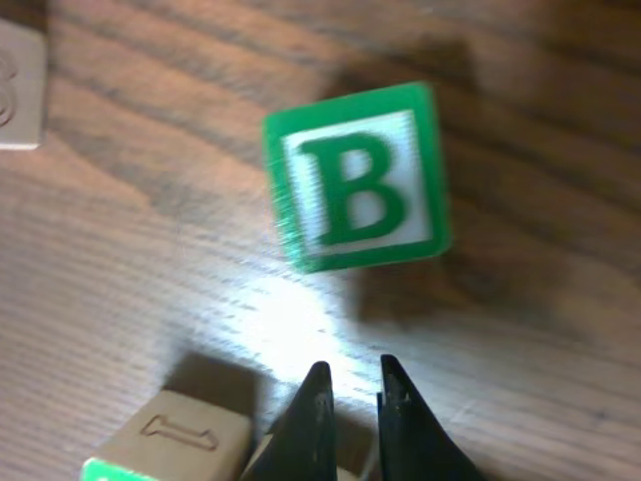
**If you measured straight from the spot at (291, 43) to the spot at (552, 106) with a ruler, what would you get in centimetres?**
6.2

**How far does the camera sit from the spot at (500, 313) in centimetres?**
10.5

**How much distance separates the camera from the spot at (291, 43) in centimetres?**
10.4

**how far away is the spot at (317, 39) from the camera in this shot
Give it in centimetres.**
10.3

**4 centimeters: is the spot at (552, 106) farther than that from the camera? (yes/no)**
Yes.

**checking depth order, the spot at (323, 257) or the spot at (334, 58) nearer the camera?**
spot at (323, 257)

